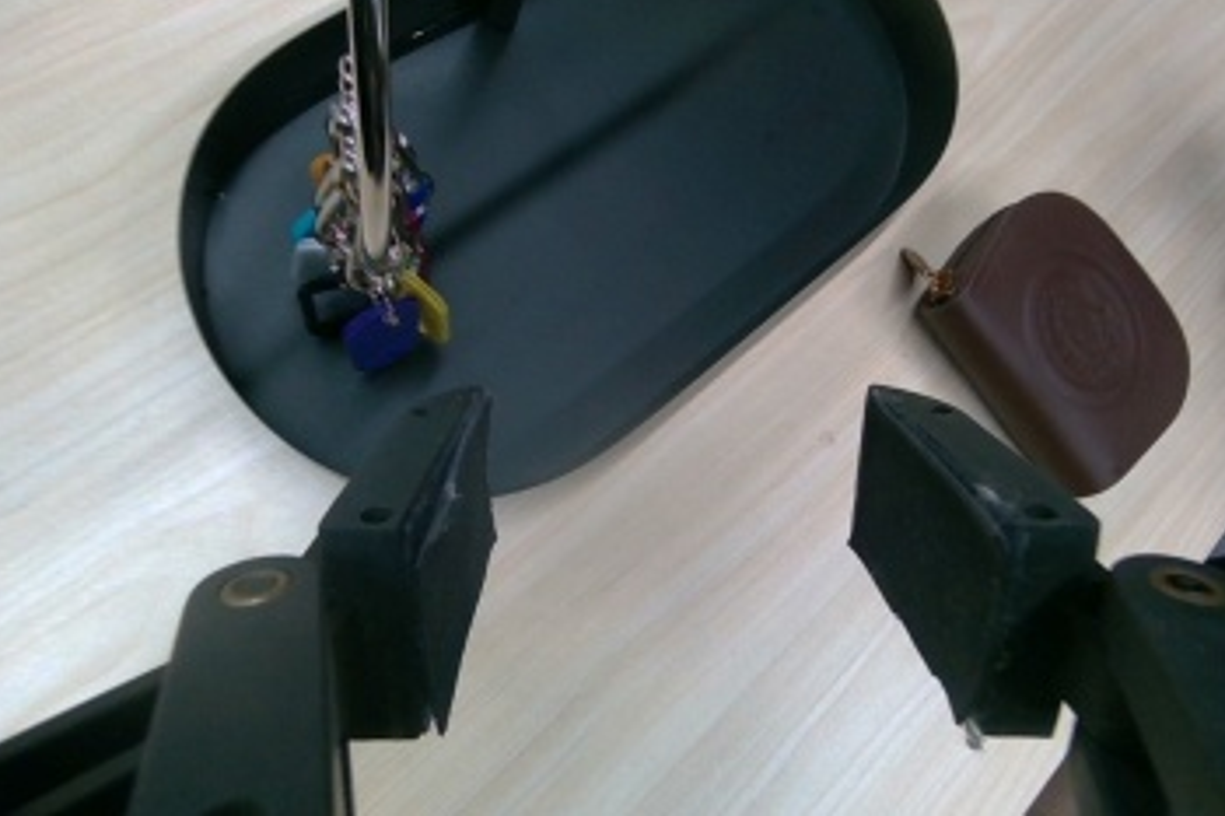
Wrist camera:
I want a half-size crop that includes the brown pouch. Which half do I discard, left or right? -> left
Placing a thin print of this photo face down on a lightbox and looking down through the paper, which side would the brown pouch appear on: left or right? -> left
